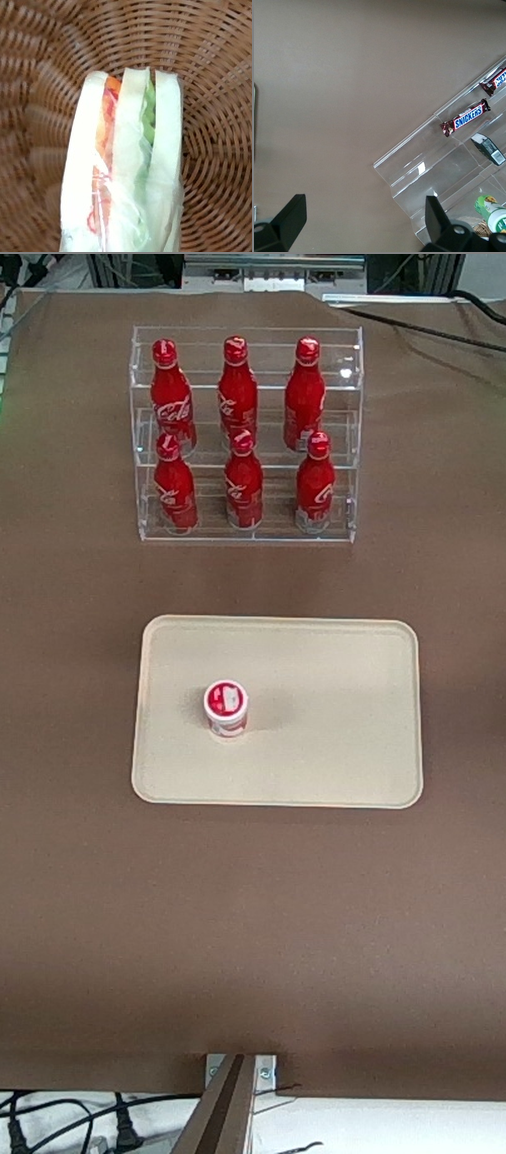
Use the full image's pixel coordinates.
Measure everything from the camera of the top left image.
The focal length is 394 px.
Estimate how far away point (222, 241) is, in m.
0.269
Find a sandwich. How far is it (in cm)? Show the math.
Location: (119, 182)
Endpoints: (61, 219), (177, 224)
Apparent size = √((177 - 61)² + (224 - 219)²) = 116 px
True size ≈ 4.6 cm
Distance = focal length · true size / apparent size = 394 · 4.6 / 116 = 15.6 cm
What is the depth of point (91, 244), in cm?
14.3
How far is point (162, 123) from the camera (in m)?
0.176
